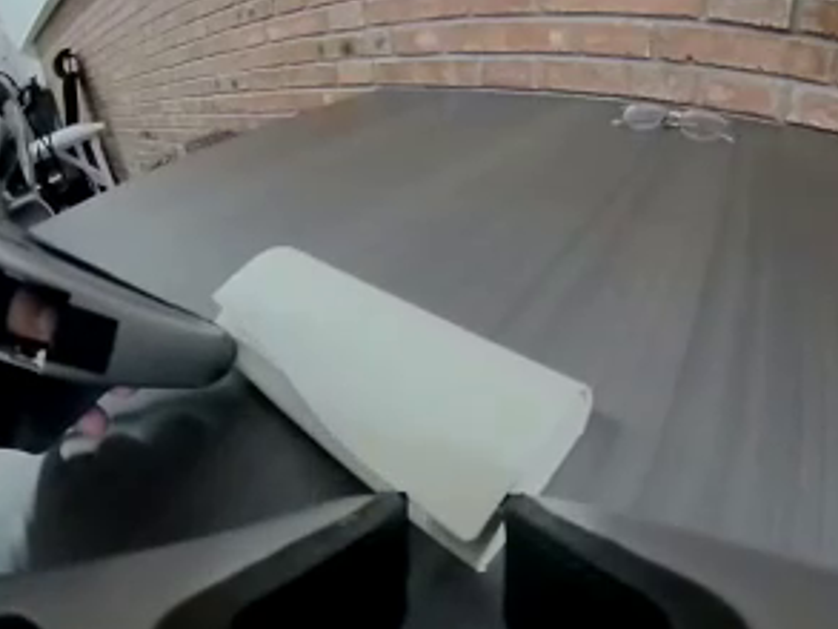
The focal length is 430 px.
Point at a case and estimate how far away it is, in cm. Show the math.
Position in the image: (390, 367)
Endpoints: (331, 455), (436, 316)
Apparent size = √((436 - 331)² + (455 - 316)²) = 174 px
Actual size ≈ 5.8 cm
Depth = focal length · actual size / apparent size = 430 · 5.8 / 174 = 14.3 cm
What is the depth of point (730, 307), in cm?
19.1
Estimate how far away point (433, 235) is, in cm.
27.6
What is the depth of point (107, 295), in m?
0.116
